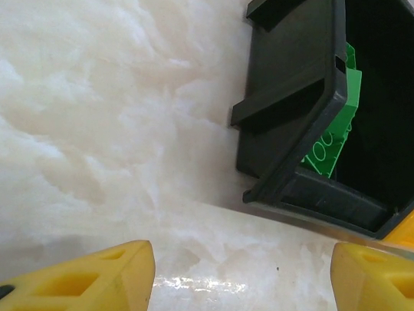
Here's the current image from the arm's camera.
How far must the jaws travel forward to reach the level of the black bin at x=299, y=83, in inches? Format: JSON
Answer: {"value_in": 2.9}
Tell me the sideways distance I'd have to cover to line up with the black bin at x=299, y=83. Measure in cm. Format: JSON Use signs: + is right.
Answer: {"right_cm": 2.7}
